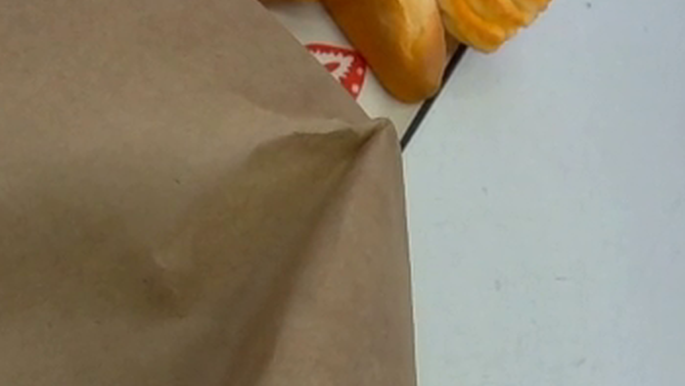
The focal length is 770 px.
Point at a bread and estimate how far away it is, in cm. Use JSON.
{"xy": [392, 18], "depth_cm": 44.2}
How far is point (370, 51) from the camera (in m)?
0.46
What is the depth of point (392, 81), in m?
0.46
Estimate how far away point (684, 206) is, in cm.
62.0
